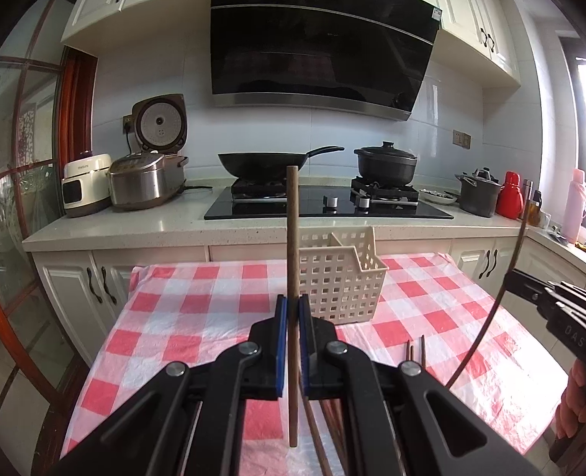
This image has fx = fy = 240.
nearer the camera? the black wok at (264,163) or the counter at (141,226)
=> The counter sits closer.
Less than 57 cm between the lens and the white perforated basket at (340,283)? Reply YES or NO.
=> YES.
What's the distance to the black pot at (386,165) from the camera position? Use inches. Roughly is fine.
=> It's roughly 30 in from the lens.
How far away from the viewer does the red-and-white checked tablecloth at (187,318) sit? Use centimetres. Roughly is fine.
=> It's 37 cm away.
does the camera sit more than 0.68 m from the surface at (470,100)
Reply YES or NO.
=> YES.
